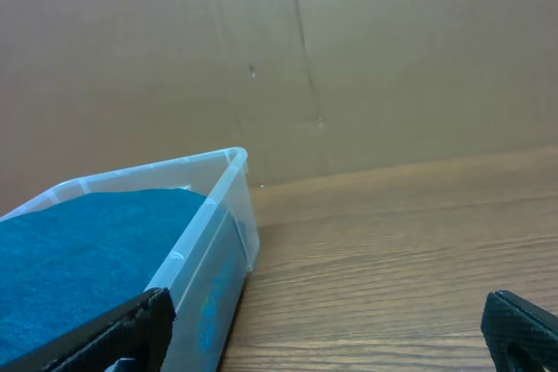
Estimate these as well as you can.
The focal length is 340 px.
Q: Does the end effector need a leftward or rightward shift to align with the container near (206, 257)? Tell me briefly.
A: Left, as far as I can tell.
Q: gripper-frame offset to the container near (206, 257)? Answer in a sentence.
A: Go 10.3cm to the left, 10.2cm down and 15.9cm forward.
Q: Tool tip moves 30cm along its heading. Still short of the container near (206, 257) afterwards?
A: no
